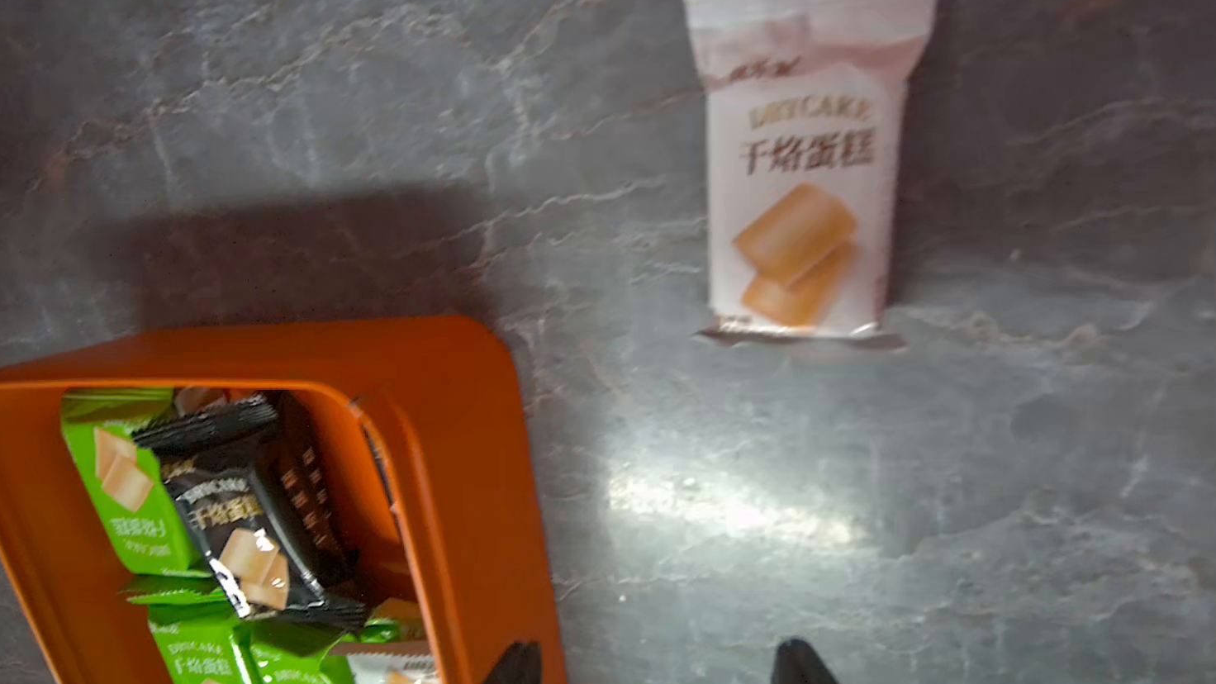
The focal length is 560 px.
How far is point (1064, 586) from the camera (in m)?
0.158
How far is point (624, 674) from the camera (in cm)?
21.4
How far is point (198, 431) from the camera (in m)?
0.195
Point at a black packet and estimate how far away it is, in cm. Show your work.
Pixel: (226, 456)
Endpoints: (202, 411), (293, 619)
Apparent size = √((293 − 202)² + (619 − 411)²) = 227 px
Physical size ≈ 8.0 cm
Depth = focal length × physical size / apparent size = 560 × 8.0 / 227 = 19.7 cm
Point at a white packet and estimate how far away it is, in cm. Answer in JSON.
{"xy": [810, 39], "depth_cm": 12.8}
